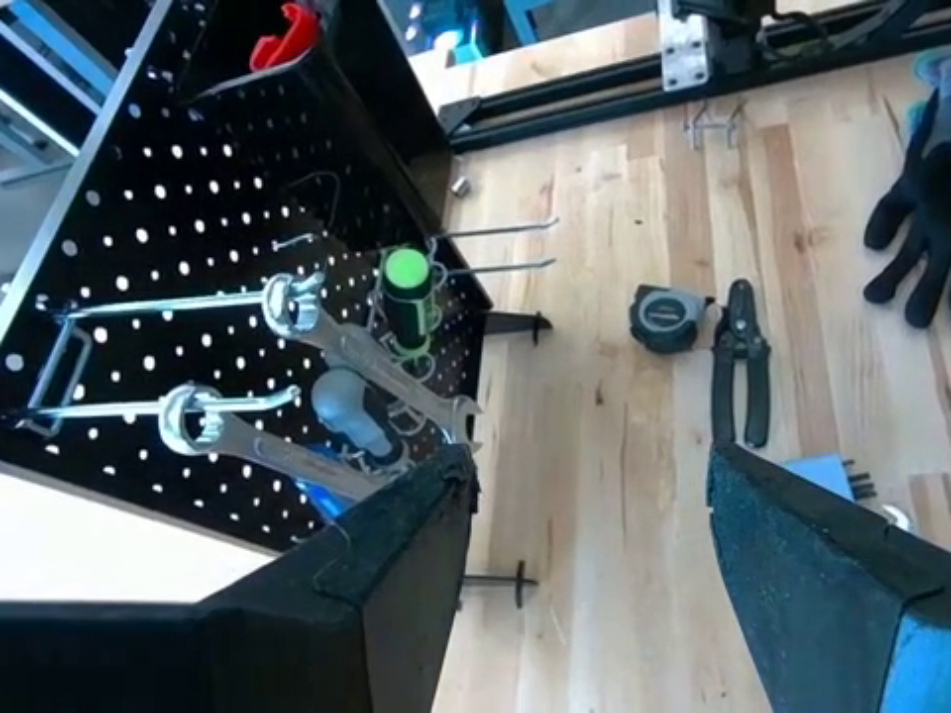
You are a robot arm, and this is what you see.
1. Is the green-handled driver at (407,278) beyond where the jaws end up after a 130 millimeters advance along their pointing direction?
Yes.
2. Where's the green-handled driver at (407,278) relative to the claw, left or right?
left
